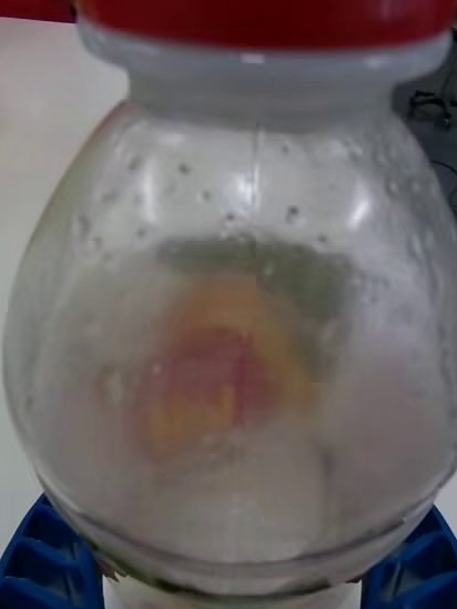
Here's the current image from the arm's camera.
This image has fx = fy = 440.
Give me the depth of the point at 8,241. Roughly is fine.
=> Roughly 31 cm
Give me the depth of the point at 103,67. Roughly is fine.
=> Roughly 58 cm
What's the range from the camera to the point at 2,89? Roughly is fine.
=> Roughly 51 cm
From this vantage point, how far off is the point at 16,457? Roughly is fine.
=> Roughly 20 cm
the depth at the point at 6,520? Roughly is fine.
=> Roughly 18 cm
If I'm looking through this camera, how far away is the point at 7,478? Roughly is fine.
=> Roughly 19 cm
